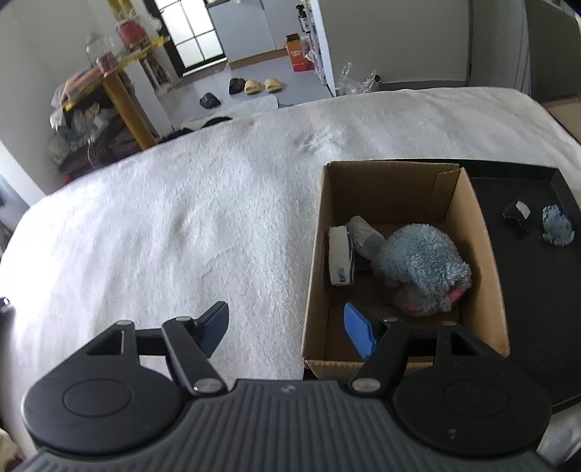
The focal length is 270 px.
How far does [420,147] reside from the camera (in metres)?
0.380

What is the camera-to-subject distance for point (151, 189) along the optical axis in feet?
1.591

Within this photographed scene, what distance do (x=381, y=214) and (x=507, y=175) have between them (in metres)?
0.226

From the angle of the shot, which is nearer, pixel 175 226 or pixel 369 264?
pixel 369 264

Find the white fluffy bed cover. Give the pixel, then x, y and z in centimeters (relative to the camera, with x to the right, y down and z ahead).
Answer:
(181, 217), at (-17.2, -4.0, 41.3)

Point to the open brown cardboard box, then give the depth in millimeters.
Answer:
(399, 261), 201 millimeters

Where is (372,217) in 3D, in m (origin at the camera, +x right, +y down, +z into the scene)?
(0.094, -0.028, 0.291)

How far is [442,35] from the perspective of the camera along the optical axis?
94.4 centimetres

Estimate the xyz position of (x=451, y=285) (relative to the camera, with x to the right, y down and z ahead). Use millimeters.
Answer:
(127, 33, 180)

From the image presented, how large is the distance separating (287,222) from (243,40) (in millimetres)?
2319

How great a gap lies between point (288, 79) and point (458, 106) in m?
1.495

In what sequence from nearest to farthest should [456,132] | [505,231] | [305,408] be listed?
[305,408], [505,231], [456,132]

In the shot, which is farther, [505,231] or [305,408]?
[505,231]

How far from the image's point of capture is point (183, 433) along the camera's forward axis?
4.2cm

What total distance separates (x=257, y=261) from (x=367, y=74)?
1.317 metres

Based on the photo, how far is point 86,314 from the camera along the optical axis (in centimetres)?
34.3

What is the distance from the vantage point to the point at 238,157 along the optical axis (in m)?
0.469

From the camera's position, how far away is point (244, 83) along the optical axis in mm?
1667

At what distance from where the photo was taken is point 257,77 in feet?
5.816
